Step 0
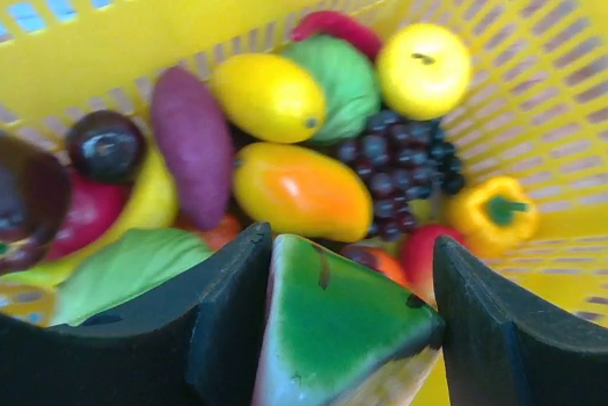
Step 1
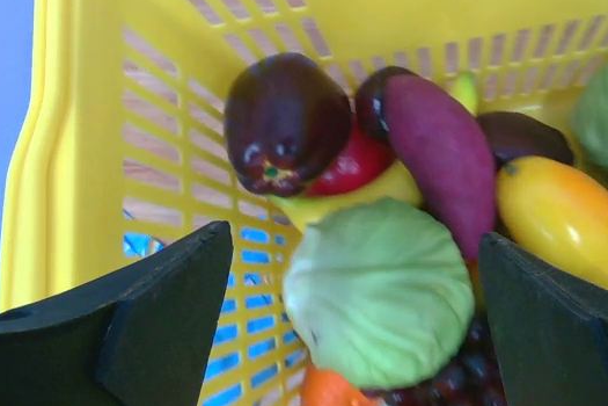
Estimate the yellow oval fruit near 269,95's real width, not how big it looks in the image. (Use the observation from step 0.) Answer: 5.9 centimetres or so.
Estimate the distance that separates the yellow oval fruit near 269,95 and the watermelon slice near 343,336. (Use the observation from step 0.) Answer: Looks like 23.3 centimetres.
